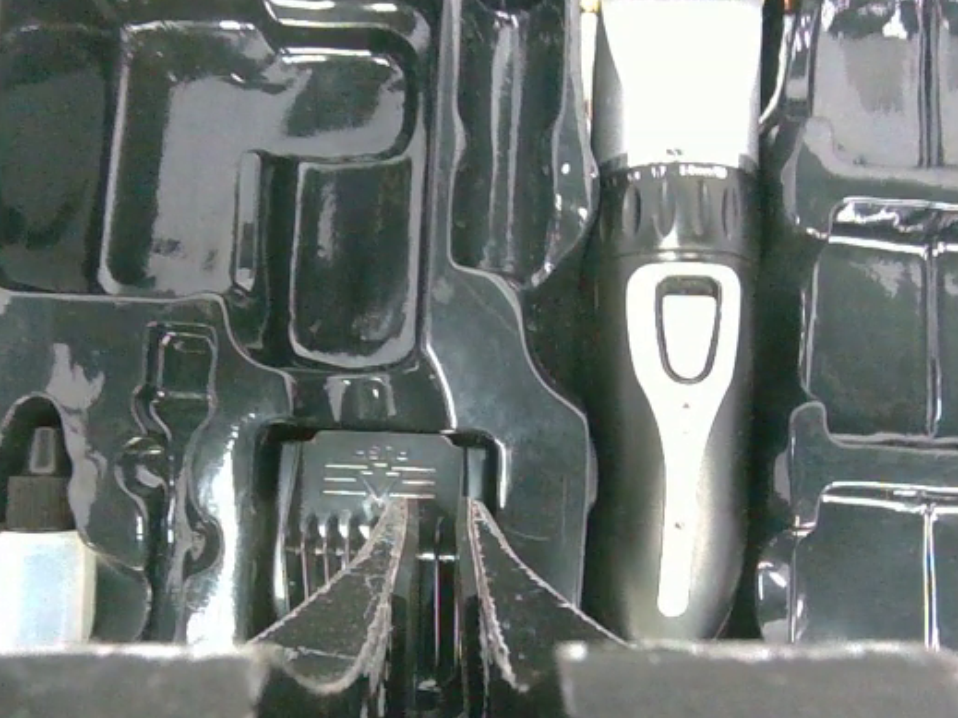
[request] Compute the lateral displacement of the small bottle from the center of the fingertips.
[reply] left by 8.5 centimetres
